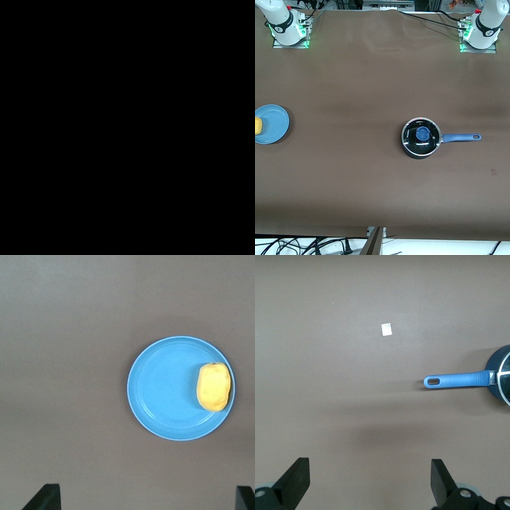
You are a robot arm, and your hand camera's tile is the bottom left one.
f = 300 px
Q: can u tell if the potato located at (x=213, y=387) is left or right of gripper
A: Horizontally, the potato located at (x=213, y=387) is offset from the gripper to the right.
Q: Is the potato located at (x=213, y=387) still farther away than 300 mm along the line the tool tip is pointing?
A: Yes.
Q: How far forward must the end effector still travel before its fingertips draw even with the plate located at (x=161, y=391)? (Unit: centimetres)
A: To be level with the plate located at (x=161, y=391), the gripper must still advance 41.2 cm.
